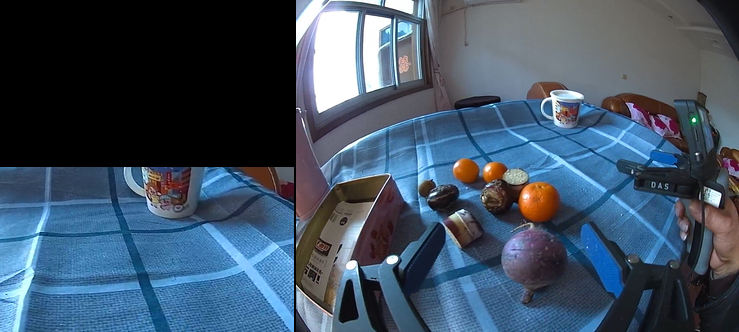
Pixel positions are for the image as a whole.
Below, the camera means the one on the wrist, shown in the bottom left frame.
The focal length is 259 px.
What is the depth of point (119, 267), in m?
0.24
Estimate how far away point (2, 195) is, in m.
0.36
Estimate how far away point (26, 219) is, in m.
0.33
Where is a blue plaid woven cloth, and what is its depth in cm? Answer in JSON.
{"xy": [95, 240], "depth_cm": 28.7}
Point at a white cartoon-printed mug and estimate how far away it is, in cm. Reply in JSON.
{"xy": [171, 181], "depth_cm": 31.3}
